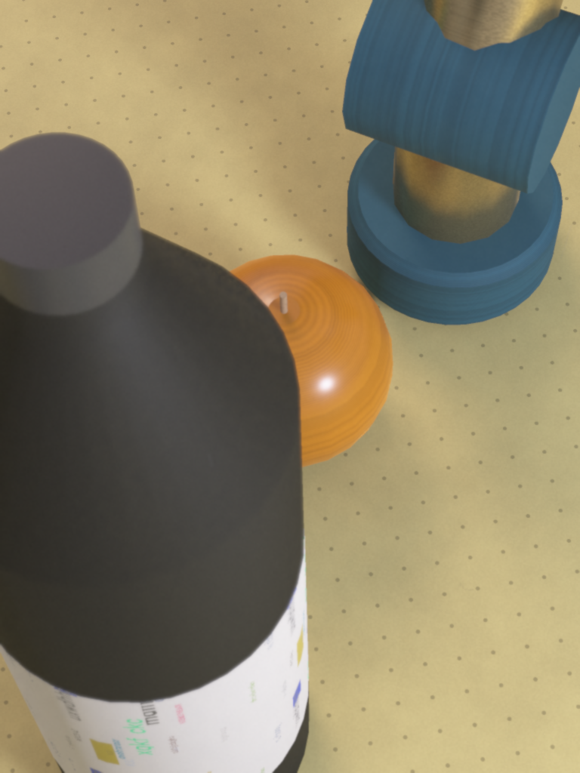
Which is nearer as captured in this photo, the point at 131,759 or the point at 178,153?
the point at 131,759

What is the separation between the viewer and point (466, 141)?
0.558 metres

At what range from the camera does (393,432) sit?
2.061ft

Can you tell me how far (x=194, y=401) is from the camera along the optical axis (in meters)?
0.338

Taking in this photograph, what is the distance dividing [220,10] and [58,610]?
41.9cm

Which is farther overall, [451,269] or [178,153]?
[178,153]

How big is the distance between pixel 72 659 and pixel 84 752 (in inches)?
3.43

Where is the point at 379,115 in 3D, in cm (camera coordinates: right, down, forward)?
(3.0, -9.1, 56.6)

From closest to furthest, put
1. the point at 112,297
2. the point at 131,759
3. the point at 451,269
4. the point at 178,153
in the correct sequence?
the point at 112,297
the point at 131,759
the point at 451,269
the point at 178,153

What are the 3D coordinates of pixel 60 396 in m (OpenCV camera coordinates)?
(-0.045, 0.002, 0.325)

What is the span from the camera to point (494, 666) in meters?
0.584

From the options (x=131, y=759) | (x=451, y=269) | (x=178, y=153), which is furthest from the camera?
(x=178, y=153)

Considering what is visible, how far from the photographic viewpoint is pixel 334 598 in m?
0.597

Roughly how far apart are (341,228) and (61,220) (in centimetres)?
37.7

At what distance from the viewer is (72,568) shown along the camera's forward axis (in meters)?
0.349

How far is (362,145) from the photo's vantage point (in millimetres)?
692

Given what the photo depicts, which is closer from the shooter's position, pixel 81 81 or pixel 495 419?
pixel 495 419

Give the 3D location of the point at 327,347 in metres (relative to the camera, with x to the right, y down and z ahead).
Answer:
(0.013, -0.013, 0.569)

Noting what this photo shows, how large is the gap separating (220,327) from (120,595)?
0.061m

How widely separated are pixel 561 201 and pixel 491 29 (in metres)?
0.113

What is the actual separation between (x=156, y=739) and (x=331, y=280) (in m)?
0.196

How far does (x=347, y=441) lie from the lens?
1.933 feet

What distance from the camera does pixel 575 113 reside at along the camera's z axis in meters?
0.697
